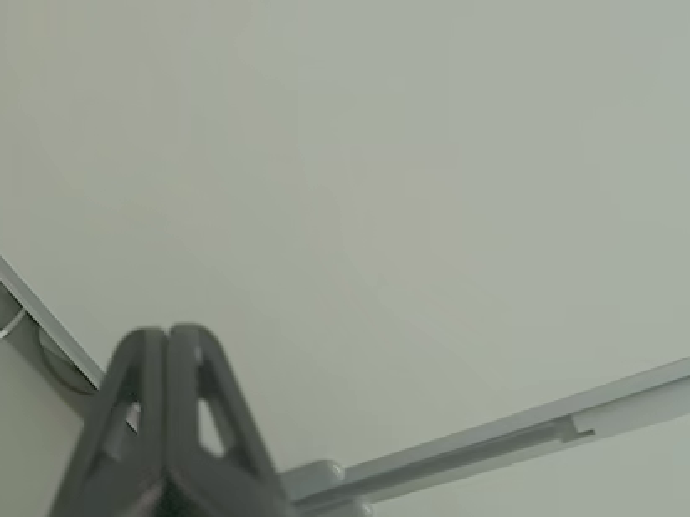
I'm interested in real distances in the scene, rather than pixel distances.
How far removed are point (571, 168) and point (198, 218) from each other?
0.332 m

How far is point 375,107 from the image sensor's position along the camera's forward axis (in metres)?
0.712

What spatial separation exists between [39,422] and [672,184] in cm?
65.9

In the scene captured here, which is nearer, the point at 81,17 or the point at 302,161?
the point at 81,17

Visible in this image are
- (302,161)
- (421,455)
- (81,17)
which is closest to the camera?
(81,17)

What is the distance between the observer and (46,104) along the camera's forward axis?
685mm

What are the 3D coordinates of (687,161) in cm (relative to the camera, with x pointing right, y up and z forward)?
(28.7, 8.2, 76.3)

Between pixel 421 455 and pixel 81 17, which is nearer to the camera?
pixel 81 17

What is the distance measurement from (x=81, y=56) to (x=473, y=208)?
1.220 feet

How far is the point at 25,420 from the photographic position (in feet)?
2.691

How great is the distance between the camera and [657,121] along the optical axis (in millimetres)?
739

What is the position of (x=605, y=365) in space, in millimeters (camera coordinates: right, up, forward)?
(260, -111, 887)

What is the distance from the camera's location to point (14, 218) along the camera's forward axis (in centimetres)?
74.7

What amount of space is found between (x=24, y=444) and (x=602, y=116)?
0.630m

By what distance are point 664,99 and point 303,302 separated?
357 mm

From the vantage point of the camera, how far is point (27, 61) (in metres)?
0.662

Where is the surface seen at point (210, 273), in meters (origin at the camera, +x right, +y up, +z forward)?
(-0.132, -0.015, 0.797)

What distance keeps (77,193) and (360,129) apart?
0.869 feet

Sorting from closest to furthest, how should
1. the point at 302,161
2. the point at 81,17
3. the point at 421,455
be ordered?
the point at 81,17 → the point at 302,161 → the point at 421,455

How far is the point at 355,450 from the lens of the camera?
0.946 meters

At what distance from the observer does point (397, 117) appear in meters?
0.719

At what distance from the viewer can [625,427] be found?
93.6 cm
